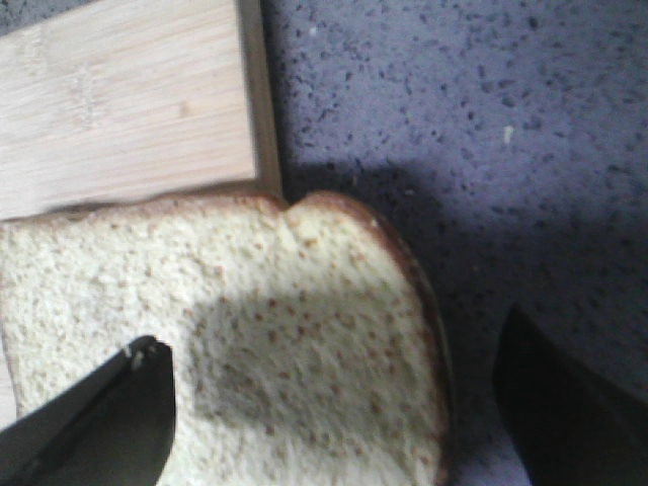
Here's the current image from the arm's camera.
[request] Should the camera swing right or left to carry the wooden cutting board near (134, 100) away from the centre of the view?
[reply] Right
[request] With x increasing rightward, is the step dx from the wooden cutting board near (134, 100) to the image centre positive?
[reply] Yes
